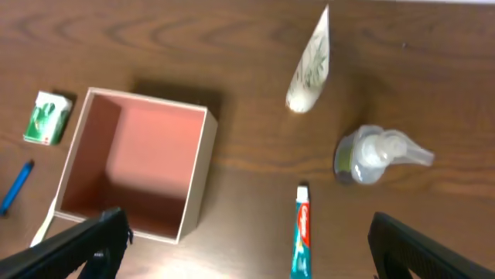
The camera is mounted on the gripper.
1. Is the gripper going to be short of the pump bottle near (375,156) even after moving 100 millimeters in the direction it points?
yes
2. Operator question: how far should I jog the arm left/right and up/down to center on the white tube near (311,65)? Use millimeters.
right: 72 millimeters, then up: 29 millimeters
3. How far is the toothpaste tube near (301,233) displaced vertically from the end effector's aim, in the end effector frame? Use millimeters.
down: 230 millimeters
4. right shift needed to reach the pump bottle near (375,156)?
yes
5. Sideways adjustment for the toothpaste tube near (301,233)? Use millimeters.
right: 87 millimeters
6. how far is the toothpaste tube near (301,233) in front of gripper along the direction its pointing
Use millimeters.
roughly 227 millimeters
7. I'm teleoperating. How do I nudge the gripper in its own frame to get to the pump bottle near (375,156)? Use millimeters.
right: 149 millimeters, then down: 68 millimeters, then forward: 184 millimeters
